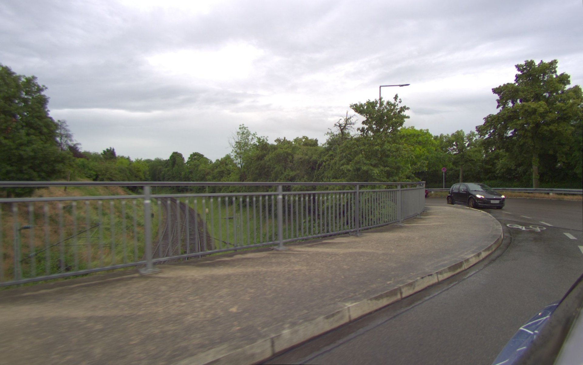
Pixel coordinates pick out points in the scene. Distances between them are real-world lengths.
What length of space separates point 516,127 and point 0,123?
41.9 meters

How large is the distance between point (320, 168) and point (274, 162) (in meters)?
10.2

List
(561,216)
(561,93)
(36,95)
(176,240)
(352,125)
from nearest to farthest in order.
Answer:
1. (561,216)
2. (352,125)
3. (561,93)
4. (36,95)
5. (176,240)

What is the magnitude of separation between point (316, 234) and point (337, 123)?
7.23 metres

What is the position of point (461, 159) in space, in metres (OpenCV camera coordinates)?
(17.52, -1.90, 30.42)

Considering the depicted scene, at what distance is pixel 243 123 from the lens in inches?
2061

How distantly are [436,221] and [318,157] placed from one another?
46.1 ft

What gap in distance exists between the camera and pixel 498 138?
27.2 meters

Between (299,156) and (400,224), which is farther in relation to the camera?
(299,156)

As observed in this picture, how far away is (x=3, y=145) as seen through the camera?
86.8ft

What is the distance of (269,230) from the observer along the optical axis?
32.8m

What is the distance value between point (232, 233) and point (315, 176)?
77.0 ft

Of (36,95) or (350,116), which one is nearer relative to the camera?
(350,116)

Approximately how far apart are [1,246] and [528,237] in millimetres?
30977

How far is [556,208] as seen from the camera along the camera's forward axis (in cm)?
1525

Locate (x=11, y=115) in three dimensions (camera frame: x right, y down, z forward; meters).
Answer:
(-23.75, -5.24, 25.89)

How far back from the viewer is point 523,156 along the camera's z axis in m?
26.4

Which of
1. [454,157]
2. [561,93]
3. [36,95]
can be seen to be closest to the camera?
[561,93]

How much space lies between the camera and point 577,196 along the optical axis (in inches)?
808

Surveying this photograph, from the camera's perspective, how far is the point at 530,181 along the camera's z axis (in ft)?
92.5

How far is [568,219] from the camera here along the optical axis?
11.1 m

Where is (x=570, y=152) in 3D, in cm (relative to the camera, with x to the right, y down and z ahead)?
(2235, -198, 2383)
